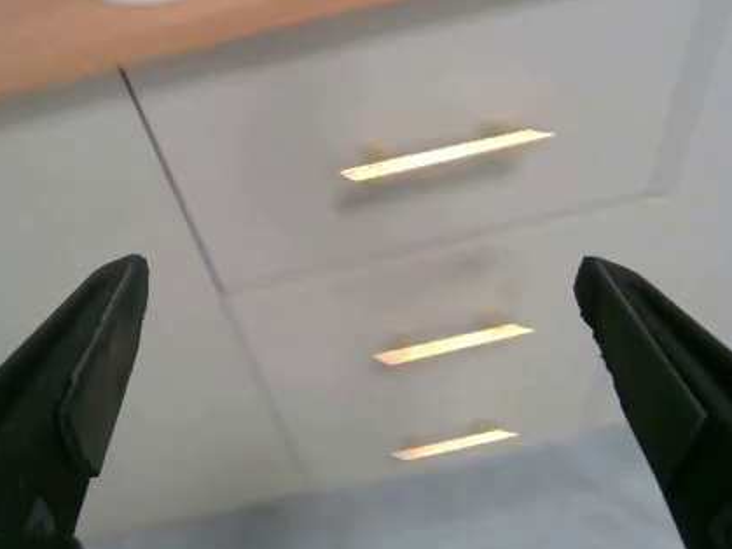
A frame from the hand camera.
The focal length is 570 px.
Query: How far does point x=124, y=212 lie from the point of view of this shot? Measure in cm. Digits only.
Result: 41.8
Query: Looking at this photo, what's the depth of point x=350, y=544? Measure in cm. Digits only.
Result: 84.8
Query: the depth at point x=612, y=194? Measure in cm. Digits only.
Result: 52.2
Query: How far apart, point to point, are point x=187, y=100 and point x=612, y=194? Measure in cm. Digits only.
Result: 37.0
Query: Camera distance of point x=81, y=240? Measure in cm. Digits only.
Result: 42.8
